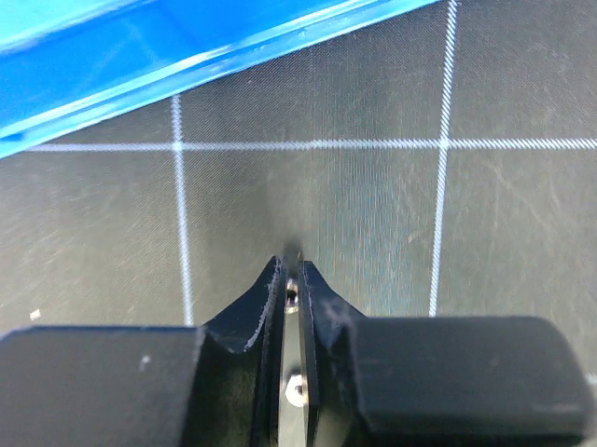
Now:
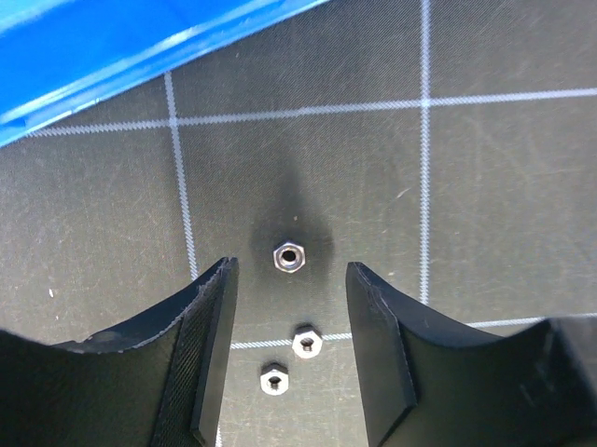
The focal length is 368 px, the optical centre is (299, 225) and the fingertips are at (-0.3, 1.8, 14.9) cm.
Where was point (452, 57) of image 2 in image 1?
[475, 98]
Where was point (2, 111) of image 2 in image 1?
[2, 125]
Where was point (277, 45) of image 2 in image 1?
[292, 74]
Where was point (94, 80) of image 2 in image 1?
[97, 100]
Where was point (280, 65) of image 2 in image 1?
[293, 95]
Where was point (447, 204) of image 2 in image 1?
[460, 251]
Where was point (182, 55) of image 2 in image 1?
[192, 78]
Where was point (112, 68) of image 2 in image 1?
[117, 89]
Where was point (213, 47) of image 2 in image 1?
[225, 73]
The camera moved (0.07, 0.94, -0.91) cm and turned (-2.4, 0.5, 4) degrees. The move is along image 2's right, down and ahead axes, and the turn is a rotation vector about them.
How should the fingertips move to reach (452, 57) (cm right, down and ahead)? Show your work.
Same point in image 1: (475, 98)
Lens distortion: small
Corrected for the turn = (475, 98) rotated by (2.4, -0.5, -4) degrees = (464, 69)
Parallax in x = 464 − 452 = 12 px
Pixels from centre = 464 − 299 = 165 px
Depth = (focal length × move right − pixels from centre × move ahead) / parallax = (368 × 0.07 − 165 × (-0.91)) / 12 = (25.76 − (-150.15)) / 12 = 175.91 / 12 = 14.7 cm
Right of the camera = (x − centre x) × depth / focal length = (452 − 299) × 14.7 / 368 = 6.1 cm
Down from the camera = (y − centre y) × depth / focal length = (57 − 225) × 14.7 / 368 = -6.7 cm
From the fingertips = (right, down, depth) − fingertips = (6.1, -6.7, 14.7) − (-0.3, 1.8, 14.9) = (6.4, -8.5, -0.2) cm
Between the fingers? no
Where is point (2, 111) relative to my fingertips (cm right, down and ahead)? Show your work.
Same point in image 1: (2, 125)
Lens distortion: small
Corrected for the turn = (2, 125) rotated by (2.4, -0.5, -4) degrees = (-14, 129)
Parallax in y = 129 − 111 = 18 px
Pixels from centre = 129 − 225 = -96 px
Depth = (focal length × move down − pixels from centre × move ahead) / parallax = (368 × 0.94 − (-96) × (-0.91)) / 18 = (345.92 − 87.36) / 18 = 258.56 / 18 = 14.4 cm
Right of the camera ≈ -11.8 cm
Down from the camera ≈ -4.6 cm
From the fingertips = (right, down, depth) − fingertips = (-11.8, -4.6, 14.4) − (-0.3, 1.8, 14.9) = (-11.5, -6.4, -0.5) cm
Between the fingers? no
